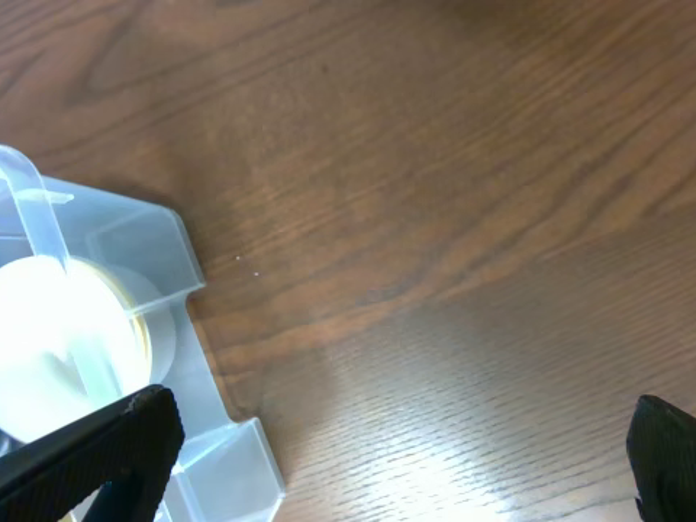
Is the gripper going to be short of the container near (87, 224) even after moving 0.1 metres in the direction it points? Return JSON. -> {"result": true}
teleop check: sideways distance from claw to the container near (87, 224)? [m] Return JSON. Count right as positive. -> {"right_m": -0.181}
